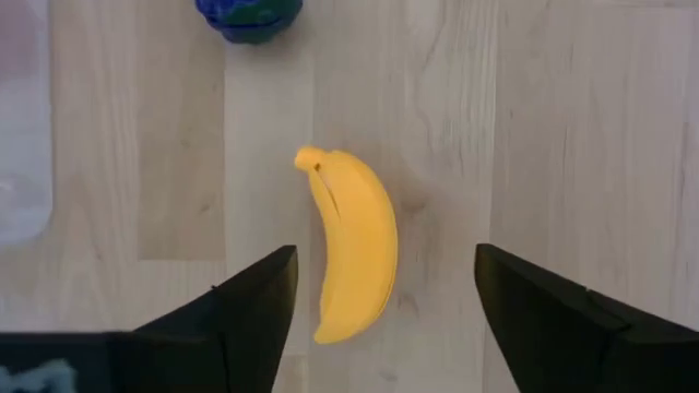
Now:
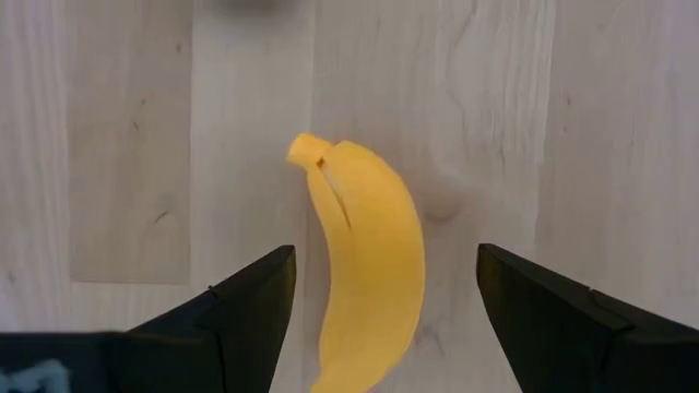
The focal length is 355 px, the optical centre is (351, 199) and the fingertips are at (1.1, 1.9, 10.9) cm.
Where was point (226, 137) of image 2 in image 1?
[249, 149]
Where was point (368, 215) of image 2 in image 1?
[352, 208]
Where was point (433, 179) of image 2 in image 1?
[406, 177]
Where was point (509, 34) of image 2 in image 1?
[461, 64]
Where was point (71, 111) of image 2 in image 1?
[140, 136]
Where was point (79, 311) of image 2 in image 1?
[144, 282]
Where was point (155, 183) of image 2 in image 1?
[199, 185]
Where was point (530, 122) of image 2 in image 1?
[481, 132]
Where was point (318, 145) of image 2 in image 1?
[316, 154]
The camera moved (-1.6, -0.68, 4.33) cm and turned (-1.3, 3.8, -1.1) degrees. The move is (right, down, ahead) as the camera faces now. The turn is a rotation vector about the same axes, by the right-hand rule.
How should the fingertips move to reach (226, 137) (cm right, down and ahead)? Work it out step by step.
In image 1: (249, 149)
Lens distortion: small
Corrected for the turn = (249, 149) rotated by (1.3, -3.8, 1.1) degrees = (224, 137)
Parallax in x = 224 - 226 = -2 px, too small to triangulate
Depth by eye ≈ 13.7 cm
Right of the camera = (x - centre x) * depth / focal length = (226 - 351) * 13.7 / 355 = -4.8 cm
Down from the camera = (y - centre y) * depth / focal length = (137 - 199) * 13.7 / 355 = -2.4 cm
Offset = (right, down, depth) - fingertips = (-4.8, -2.4, 13.7) - (1.1, 1.9, 10.9) = (-5.9, -4.3, 2.8) cm
Between the fingers? no
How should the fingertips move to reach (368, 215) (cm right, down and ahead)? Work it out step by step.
In image 1: (352, 208)
Lens distortion: small
Corrected for the turn = (352, 208) rotated by (1.3, -3.8, 1.1) degrees = (328, 200)
Parallax in x = 328 - 368 = -40 px
Pixels from centre = 328 - 351 = -23 px
Depth = (focal length * move right - pixels from centre * move ahead) / parallax = (355 * (-1.6) - (-23) * 4.33) / (-40) = (-568 - (-99.59)) / (-40) = -468.41 / (-40) = 11.7 cm
Right of the camera = (x - centre x) * depth / focal length = (368 - 351) * 11.7 / 355 = 0.6 cm
Down from the camera = (y - centre y) * depth / focal length = (215 - 199) * 11.7 / 355 = 0.5 cm
Offset = (right, down, depth) - fingertips = (0.6, 0.5, 11.7) - (1.1, 1.9, 10.9) = (-0.5, -1.4, 0.8) cm
Between the fingers? maybe
